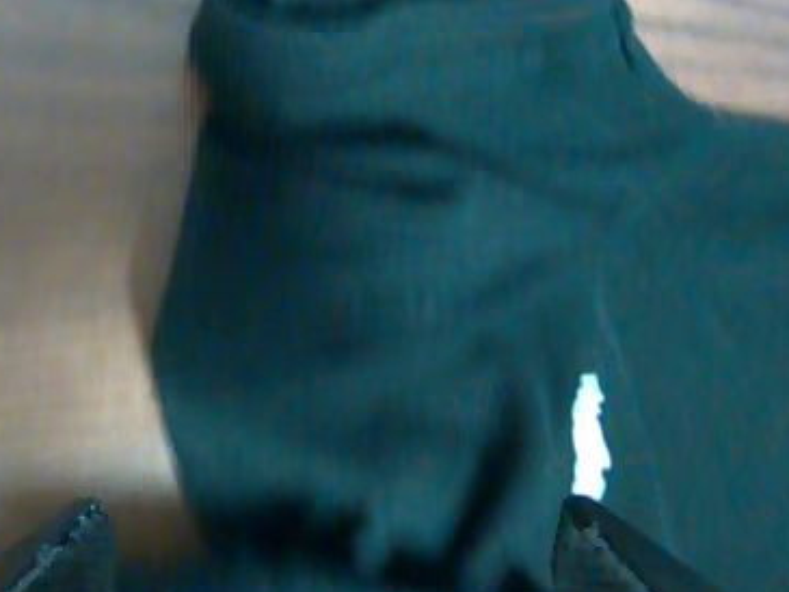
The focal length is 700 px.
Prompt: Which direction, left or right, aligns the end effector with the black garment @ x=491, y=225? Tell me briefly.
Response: Hmm, right.

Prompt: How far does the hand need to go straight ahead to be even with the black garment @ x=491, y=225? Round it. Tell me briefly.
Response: 13cm in the pointing direction.

